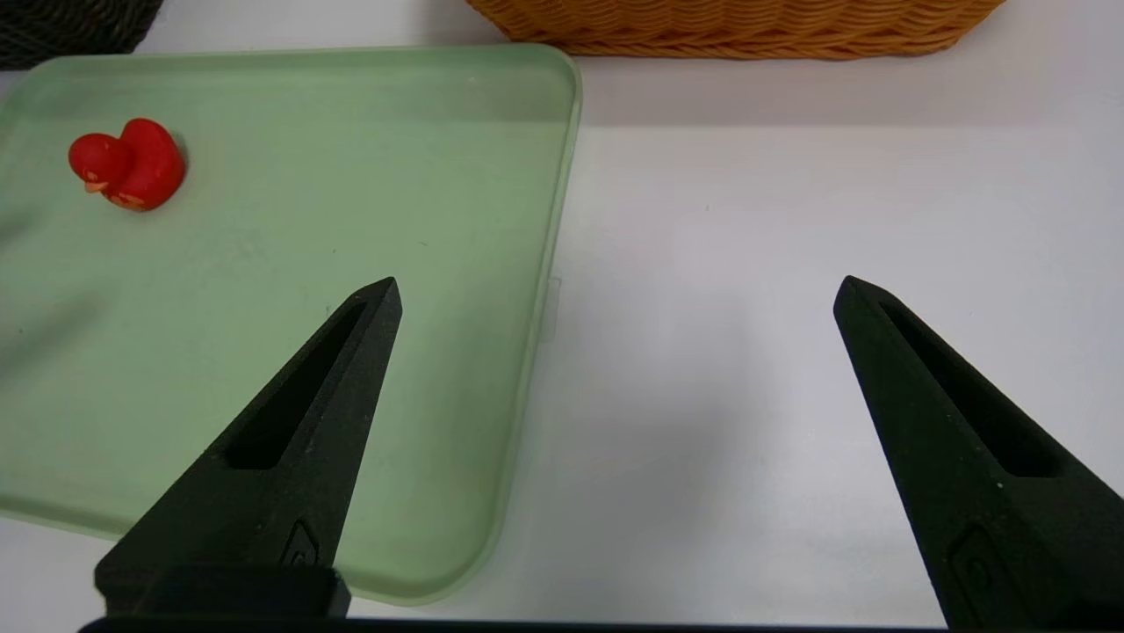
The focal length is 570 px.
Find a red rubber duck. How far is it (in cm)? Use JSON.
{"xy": [126, 168], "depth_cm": 29.8}
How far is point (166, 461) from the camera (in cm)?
26.1
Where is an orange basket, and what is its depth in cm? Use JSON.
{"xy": [743, 29], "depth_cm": 25.9}
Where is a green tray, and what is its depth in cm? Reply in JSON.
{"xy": [380, 156], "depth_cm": 30.3}
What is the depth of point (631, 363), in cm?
23.9
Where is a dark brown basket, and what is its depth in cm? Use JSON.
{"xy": [48, 27], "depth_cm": 33.9}
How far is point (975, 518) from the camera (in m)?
0.074
